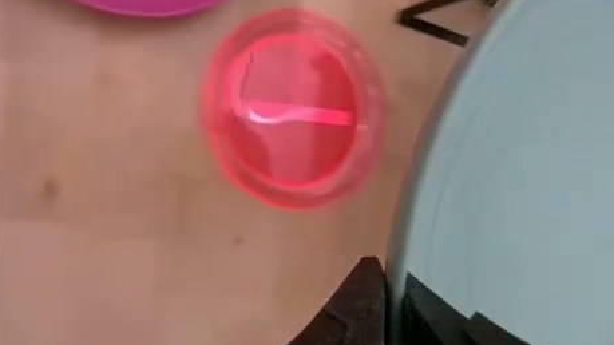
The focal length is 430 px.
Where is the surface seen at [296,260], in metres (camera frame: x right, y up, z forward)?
(-0.009, -0.077, 0.378)

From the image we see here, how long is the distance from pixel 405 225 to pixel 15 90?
279 millimetres

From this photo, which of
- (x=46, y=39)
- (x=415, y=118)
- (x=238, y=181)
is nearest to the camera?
(x=46, y=39)

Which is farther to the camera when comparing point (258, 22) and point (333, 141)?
point (333, 141)

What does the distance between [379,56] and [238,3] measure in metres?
0.137

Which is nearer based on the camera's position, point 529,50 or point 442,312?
point 442,312

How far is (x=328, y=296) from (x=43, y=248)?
0.751ft

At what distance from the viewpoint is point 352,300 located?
7.9cm

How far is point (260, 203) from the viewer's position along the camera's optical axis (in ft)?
1.176

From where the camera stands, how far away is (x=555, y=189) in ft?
0.404

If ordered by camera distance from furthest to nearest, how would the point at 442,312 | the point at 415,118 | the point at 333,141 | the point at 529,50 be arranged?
the point at 415,118 > the point at 333,141 > the point at 529,50 > the point at 442,312

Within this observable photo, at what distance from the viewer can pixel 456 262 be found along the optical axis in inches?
4.60

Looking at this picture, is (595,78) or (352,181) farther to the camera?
(352,181)

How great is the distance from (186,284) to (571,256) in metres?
0.276

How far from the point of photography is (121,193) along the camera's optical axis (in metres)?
0.309

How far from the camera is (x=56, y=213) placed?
0.291 meters

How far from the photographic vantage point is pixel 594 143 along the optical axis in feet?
0.403

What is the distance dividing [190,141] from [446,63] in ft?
0.901

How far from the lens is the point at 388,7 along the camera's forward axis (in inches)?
16.00

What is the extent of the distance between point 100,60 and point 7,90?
5.6 cm

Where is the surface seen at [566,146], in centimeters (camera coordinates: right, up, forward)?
(7.5, 0.8, 12.1)

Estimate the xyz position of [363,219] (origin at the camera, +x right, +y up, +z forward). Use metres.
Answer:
(0.054, -0.046, 0.411)

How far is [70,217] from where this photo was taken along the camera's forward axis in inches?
11.61
